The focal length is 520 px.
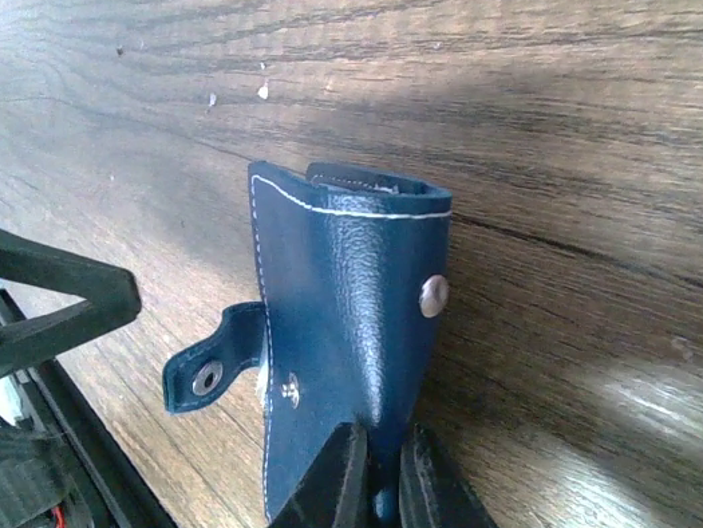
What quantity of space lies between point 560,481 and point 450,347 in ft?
0.115

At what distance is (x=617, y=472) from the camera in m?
0.092

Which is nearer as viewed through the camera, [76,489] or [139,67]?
[139,67]

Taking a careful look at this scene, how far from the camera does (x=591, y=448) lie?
95 millimetres

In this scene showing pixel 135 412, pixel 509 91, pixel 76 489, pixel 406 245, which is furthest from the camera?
pixel 76 489

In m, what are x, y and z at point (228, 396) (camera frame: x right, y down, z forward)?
(-0.046, 0.050, 0.200)

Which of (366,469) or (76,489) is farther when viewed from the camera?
(76,489)

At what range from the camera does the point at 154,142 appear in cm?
22.8

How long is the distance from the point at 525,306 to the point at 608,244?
0.068 ft

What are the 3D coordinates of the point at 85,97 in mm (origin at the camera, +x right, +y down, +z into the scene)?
(-147, -92, 293)

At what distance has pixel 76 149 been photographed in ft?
1.023

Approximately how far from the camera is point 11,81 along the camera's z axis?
1.387 feet

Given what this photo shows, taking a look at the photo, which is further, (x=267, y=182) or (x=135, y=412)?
(x=135, y=412)

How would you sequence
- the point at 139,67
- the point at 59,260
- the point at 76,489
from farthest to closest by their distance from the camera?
the point at 76,489, the point at 139,67, the point at 59,260

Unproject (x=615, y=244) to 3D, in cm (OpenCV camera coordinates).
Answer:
(4.6, -0.3, 8.9)

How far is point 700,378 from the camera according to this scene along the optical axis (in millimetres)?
80

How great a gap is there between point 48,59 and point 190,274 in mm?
225

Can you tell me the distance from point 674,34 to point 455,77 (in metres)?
0.042

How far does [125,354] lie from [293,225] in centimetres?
22.1

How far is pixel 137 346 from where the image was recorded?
0.267m

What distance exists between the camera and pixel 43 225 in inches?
15.30

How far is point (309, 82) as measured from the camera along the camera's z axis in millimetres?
146

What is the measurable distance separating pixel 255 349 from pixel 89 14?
23.2cm
